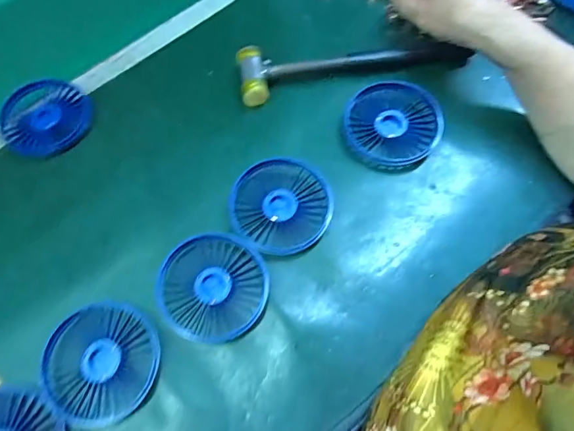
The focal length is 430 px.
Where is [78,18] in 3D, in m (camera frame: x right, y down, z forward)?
(-0.273, -0.259, 0.552)

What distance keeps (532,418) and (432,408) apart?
6.1 cm

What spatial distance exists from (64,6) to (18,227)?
0.322 metres

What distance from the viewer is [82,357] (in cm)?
32.5

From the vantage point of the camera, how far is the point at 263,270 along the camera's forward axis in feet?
1.182

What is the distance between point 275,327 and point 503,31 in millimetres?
312

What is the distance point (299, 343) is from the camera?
0.343 metres

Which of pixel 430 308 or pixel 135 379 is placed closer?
pixel 135 379

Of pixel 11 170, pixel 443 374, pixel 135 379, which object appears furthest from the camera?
pixel 11 170

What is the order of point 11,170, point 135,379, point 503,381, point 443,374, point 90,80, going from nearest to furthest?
point 503,381 → point 443,374 → point 135,379 → point 11,170 → point 90,80

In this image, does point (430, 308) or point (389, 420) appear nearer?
point (389, 420)

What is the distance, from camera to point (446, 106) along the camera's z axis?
0.446 metres

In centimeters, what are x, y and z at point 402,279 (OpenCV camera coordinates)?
(9.6, 5.4, 37.1)

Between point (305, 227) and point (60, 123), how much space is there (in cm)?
26.2

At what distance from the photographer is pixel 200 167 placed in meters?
0.416

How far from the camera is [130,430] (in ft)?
1.017

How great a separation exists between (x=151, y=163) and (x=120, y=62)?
128 mm

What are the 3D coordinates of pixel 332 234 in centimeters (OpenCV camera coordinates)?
(3.9, 1.7, 38.2)

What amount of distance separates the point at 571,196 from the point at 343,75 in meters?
0.235

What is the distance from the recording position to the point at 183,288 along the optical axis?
34.7 cm

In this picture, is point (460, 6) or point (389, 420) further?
point (460, 6)

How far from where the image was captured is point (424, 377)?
268 mm

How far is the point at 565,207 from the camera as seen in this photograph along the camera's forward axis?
39.0 cm
